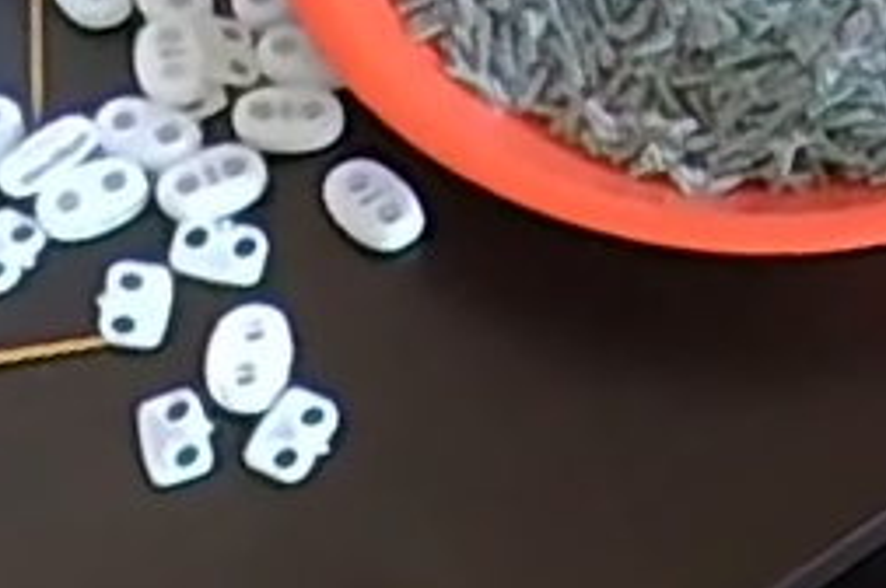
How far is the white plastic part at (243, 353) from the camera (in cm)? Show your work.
Edges: (248, 303), (248, 417)
Physical size ≈ 2.2 cm
Size in the image = 417 - 303 = 114 px
Focal length ≈ 1940 px
Distance = focal length × physical size / size in the image = 1940 × 2.2 / 114 = 37.4 cm
